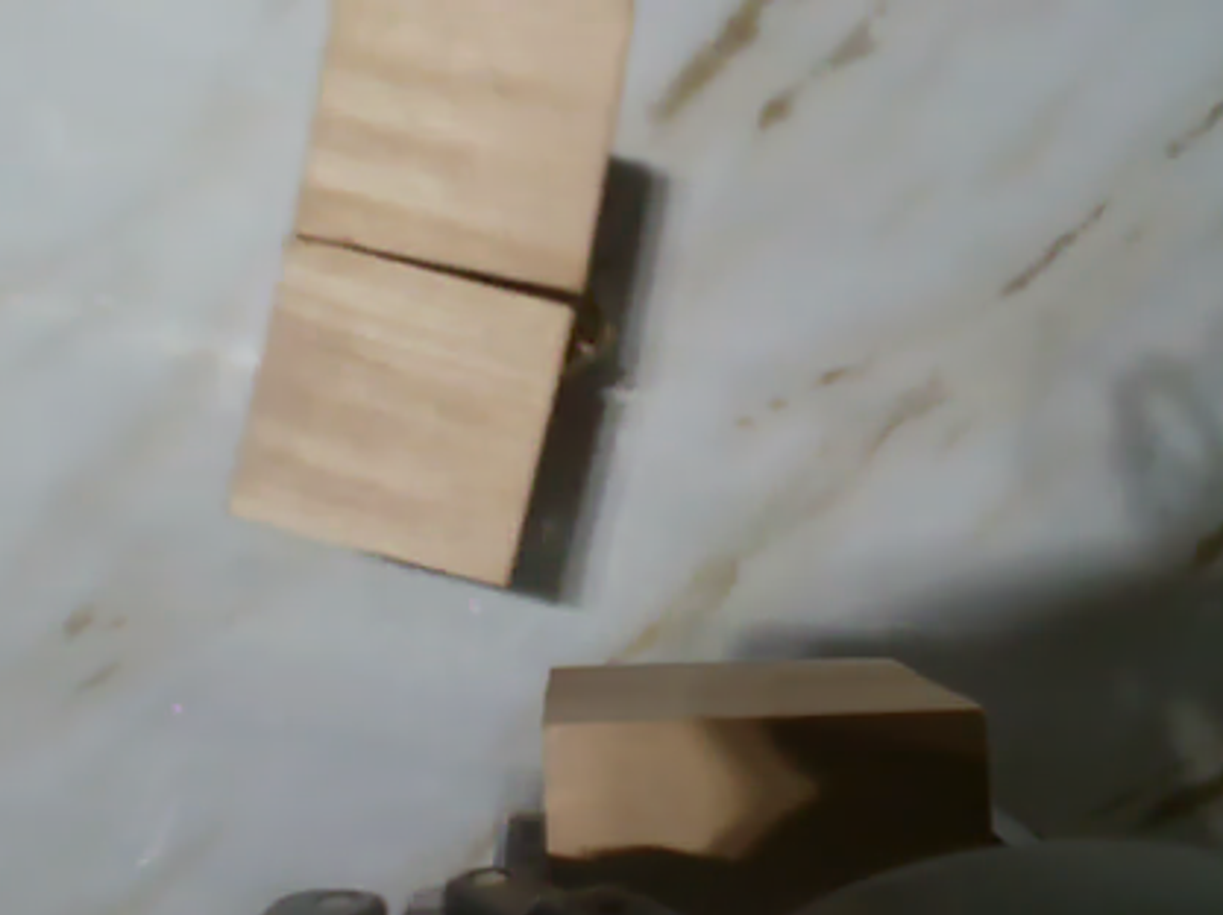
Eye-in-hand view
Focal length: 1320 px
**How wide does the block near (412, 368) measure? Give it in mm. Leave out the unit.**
59

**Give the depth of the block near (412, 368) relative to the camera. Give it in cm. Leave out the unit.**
27

